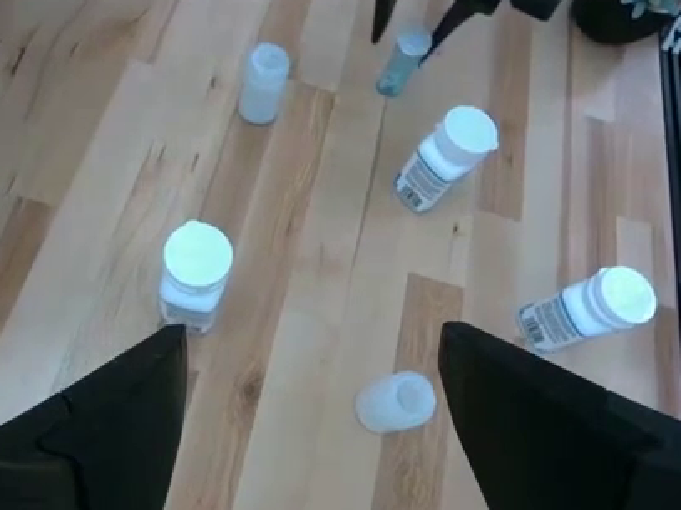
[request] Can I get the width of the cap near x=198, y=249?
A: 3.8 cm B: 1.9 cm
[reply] A
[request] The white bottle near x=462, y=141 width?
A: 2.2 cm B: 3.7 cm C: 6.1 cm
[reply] B
